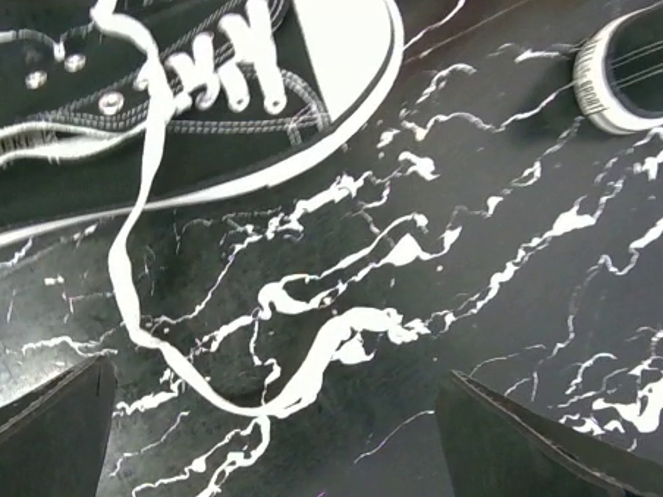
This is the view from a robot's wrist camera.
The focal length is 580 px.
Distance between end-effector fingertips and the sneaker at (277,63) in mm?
165

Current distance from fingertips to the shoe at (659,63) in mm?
278

